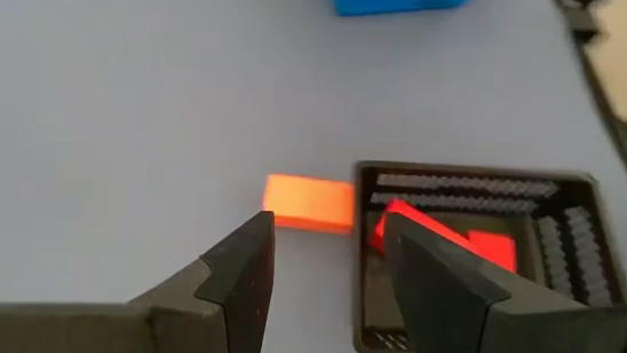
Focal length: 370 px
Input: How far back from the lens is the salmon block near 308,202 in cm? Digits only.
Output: 25.1
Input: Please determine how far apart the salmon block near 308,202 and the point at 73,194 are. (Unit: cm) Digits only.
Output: 18.1
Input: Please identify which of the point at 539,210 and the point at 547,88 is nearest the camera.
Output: point at 539,210
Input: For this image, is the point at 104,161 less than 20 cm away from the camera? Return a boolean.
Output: False
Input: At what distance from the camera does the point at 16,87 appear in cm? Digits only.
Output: 30.6
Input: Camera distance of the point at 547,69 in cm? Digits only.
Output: 34.0
